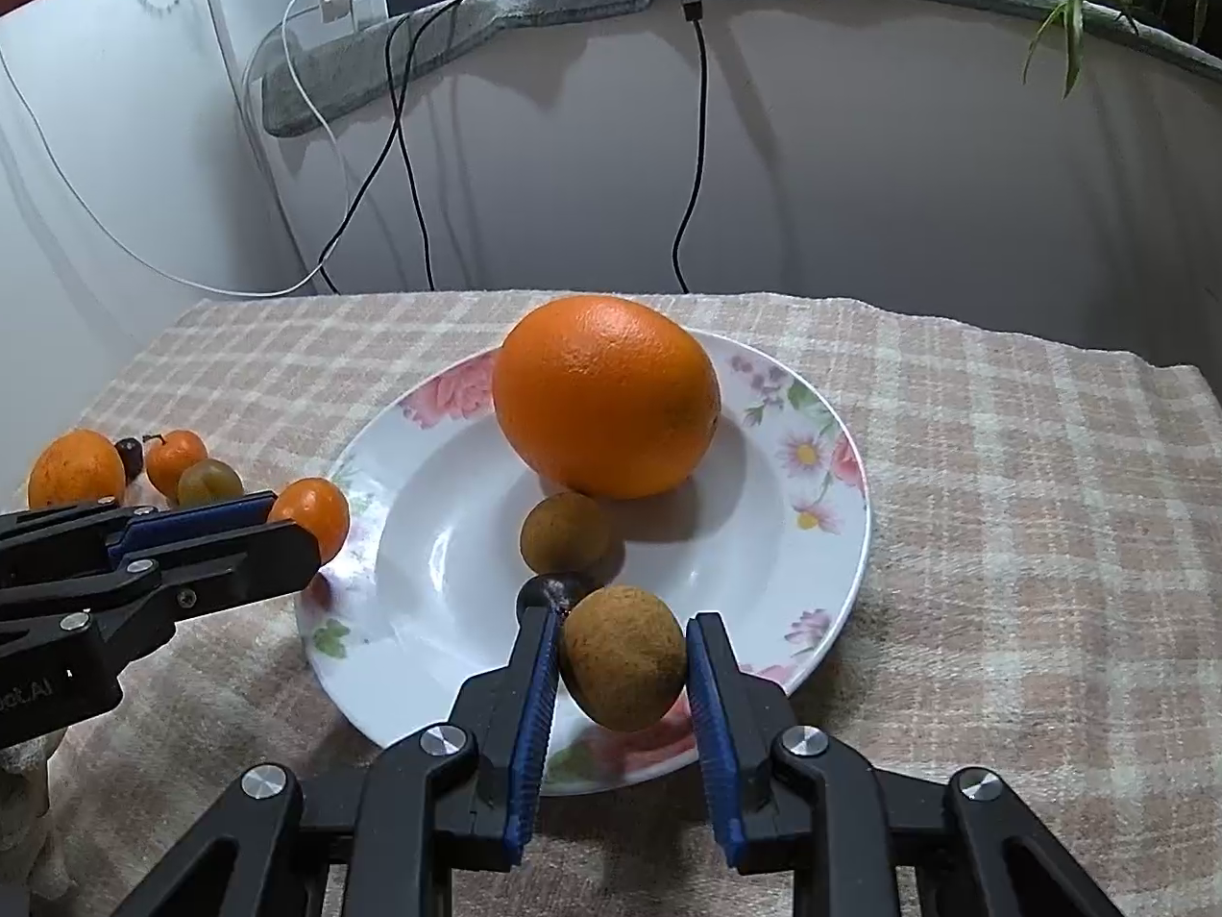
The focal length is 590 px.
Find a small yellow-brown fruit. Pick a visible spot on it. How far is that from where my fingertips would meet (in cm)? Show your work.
Where the fingertips would meet: pixel (620, 642), depth ~ 12.9 cm
Small yellow-brown fruit: pixel (623, 642), depth ~ 11.1 cm
Ahead = object depth - fingertip depth = 11.1 - 12.9 = -1.8 cm
Right of the fingertips ~ 0.0 cm
Down from the fingertips ~ -0.5 cm
Total distance = sqrt(ahead**2 + right**2 + down**2) = sqrt((-1.8)**2 + 0.0**2 + (-0.5)**2) = 1.9 cm
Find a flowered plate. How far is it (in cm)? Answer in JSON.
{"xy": [767, 533], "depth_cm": 17.4}
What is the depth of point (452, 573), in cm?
19.4
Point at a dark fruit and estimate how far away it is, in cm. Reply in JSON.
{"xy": [559, 590], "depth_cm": 16.0}
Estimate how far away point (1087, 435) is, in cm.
19.9
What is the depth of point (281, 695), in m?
0.169
